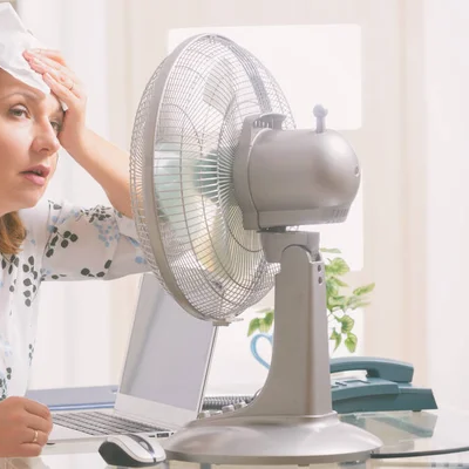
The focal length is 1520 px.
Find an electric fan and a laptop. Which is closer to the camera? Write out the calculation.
Electric fan: pixel (246, 242), depth: about 167.2 cm
Laptop: pixel (149, 374), depth: about 202.2 cm
Compare the depths: 167.2 < 202.2
Answer: electric fan
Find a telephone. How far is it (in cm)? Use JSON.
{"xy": [360, 389], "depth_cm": 190.2}
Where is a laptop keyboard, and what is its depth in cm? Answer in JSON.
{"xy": [101, 423], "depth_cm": 195.4}
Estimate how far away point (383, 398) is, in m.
1.917
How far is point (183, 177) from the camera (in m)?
1.602
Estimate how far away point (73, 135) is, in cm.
208.7
